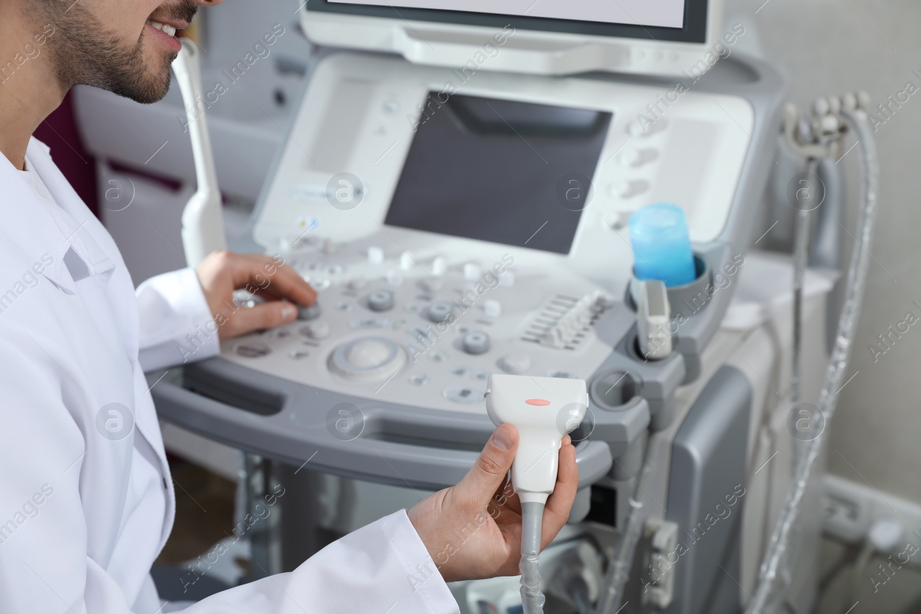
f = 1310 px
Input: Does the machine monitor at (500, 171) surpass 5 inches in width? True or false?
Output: True
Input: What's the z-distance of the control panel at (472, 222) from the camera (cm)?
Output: It's 139.1 centimeters away.
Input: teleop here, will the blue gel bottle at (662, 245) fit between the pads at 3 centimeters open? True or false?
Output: False
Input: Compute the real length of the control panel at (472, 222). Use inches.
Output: I'd guess 23.5 inches.
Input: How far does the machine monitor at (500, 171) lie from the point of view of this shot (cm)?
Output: Somewhere near 138.7 centimeters.
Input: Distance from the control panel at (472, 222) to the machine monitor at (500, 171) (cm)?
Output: Best guess: 6.1 centimeters.
